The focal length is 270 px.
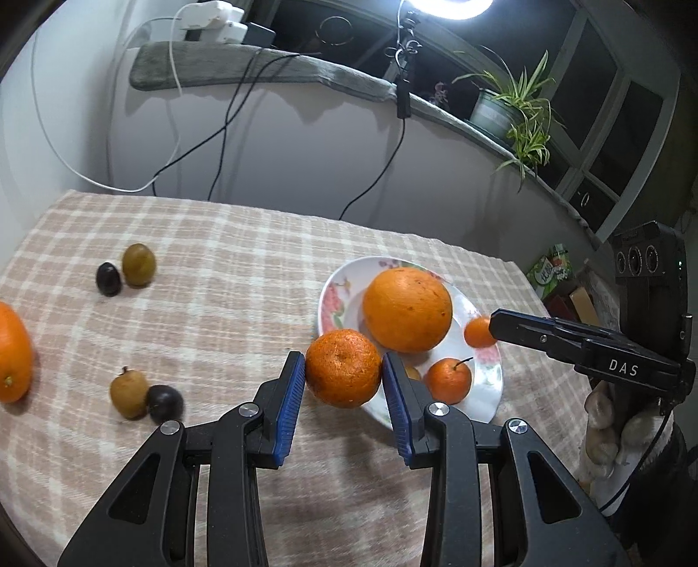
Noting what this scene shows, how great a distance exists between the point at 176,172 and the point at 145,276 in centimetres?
31.5

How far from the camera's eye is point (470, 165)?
477 mm

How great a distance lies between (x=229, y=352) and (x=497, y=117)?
0.672 metres

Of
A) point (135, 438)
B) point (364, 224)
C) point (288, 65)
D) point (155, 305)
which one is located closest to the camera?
point (135, 438)

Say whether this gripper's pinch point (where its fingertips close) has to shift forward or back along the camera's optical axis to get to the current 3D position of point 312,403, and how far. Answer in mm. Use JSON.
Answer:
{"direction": "forward", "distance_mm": 43}

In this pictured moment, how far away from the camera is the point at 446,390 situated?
186mm

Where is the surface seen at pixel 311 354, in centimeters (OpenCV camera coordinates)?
(-1.6, 3.2, 12.7)

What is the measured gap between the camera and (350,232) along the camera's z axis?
0.341m

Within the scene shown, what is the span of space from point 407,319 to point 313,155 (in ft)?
1.181

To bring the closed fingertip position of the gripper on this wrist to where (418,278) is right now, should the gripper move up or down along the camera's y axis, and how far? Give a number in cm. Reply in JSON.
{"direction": "up", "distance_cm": 4.3}

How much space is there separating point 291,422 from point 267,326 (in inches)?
4.94

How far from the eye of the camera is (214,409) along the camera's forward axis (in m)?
0.145

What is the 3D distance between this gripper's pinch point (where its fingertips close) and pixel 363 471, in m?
0.087

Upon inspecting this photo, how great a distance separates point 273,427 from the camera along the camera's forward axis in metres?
0.073

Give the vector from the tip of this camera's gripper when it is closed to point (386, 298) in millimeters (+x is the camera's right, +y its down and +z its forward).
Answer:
(31, -28, 64)

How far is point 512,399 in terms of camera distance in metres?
0.233

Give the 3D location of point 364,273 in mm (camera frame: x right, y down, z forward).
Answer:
(19, -15, 246)

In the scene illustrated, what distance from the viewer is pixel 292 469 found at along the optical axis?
0.441 feet

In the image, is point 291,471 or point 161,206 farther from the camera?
point 161,206

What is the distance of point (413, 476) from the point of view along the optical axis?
0.152 metres

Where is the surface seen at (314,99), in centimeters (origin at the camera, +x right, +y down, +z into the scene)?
(-4.6, -30.1, 34.5)

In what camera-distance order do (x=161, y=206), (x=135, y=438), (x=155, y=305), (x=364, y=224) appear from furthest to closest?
(x=364, y=224), (x=161, y=206), (x=155, y=305), (x=135, y=438)

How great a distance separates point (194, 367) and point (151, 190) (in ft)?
1.379

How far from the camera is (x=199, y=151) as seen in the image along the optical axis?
0.366 meters

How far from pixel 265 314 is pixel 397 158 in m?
0.395

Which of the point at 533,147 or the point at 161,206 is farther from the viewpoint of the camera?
the point at 533,147

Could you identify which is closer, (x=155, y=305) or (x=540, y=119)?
(x=155, y=305)
